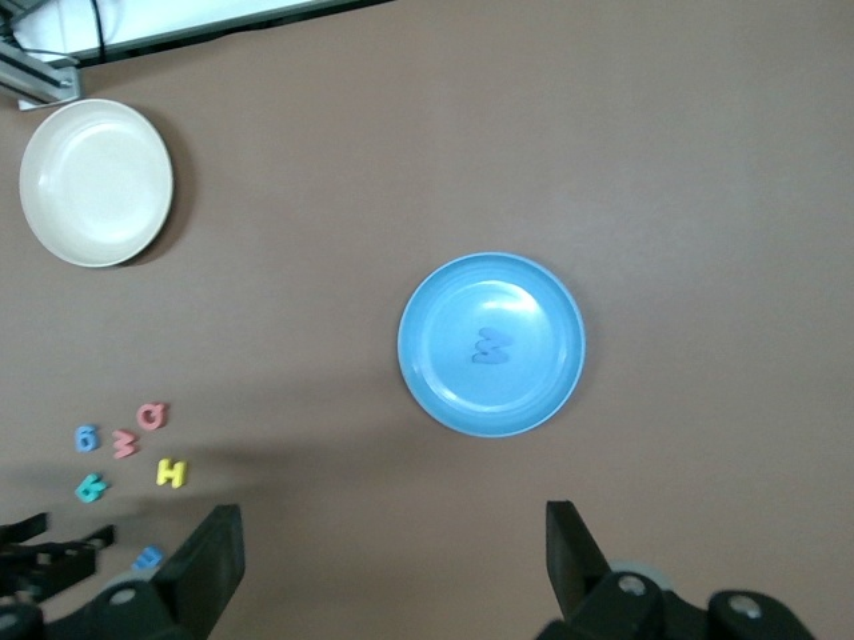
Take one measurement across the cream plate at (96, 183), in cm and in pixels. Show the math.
Physical size ≈ 19.9 cm
Edge pixels: (96, 99), (96, 267)
Size in the image = 267 − 99 = 168 px
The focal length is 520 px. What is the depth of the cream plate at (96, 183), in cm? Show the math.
Depth = focal length × physical size / size in the image = 520 × 19.9 / 168 = 61.6 cm
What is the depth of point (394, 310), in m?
0.587
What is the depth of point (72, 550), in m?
0.518
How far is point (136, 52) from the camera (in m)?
0.640
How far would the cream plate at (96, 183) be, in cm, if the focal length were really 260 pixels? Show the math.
Depth = focal length × physical size / size in the image = 260 × 19.9 / 168 = 30.8 cm
